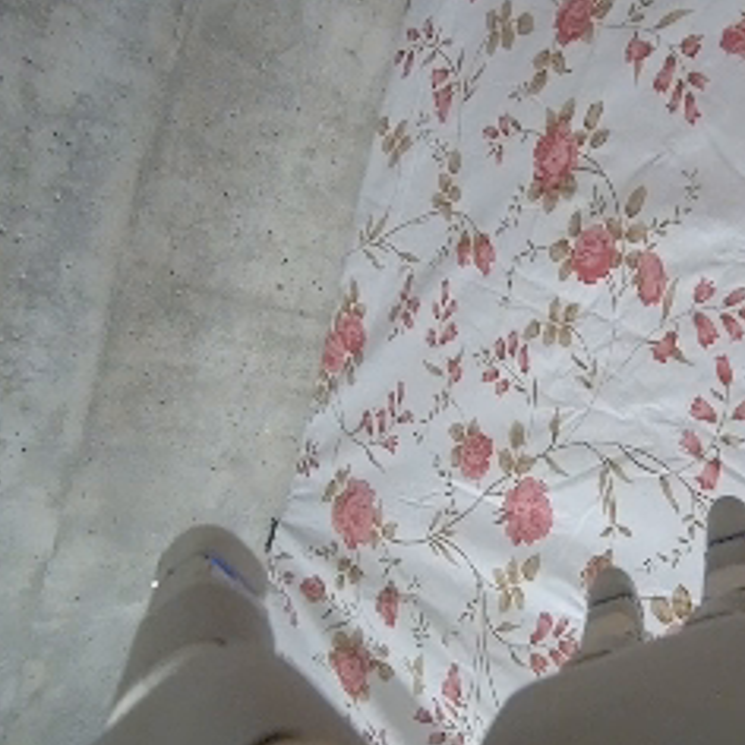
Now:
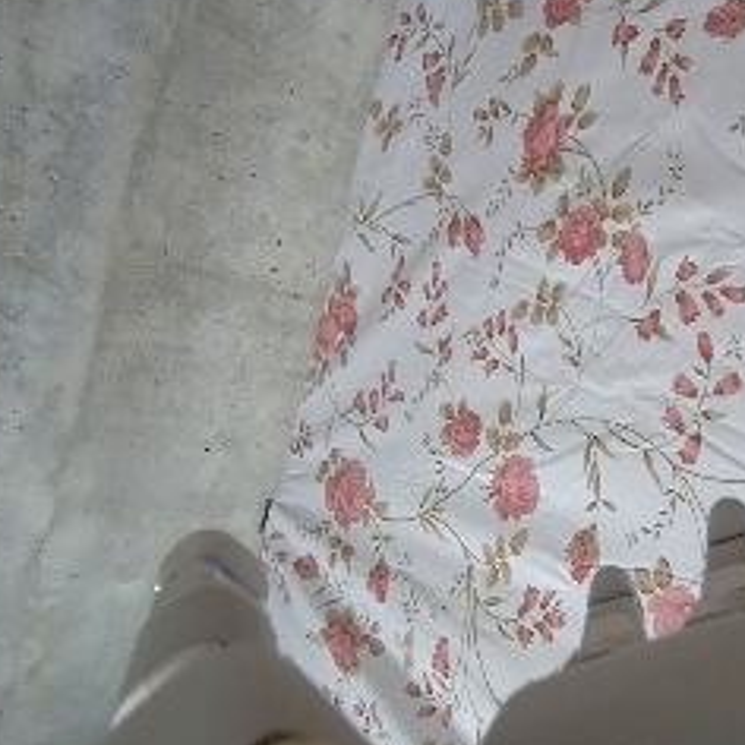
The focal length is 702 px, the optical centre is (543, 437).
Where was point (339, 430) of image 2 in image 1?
[346, 450]
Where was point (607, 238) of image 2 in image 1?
[621, 258]
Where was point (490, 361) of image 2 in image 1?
[501, 382]
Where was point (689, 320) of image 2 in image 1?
[707, 342]
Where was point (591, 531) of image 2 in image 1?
[607, 557]
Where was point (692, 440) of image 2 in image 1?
[711, 465]
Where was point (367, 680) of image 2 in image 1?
[376, 706]
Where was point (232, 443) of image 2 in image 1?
[237, 462]
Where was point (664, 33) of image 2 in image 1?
[679, 49]
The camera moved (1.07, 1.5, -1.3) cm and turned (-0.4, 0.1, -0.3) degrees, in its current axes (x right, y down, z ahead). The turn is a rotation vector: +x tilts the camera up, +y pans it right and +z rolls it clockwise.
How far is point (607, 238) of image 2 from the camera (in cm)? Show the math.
Match in image 1: (621, 258)
Lens distortion: small, but non-square pixels can throw off triangulation
Estimated depth ≈ 63.1 cm
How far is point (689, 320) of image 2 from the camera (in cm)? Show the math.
Match in image 1: (707, 342)
Lens distortion: small, but non-square pixels can throw off triangulation
Estimated depth ≈ 57.5 cm
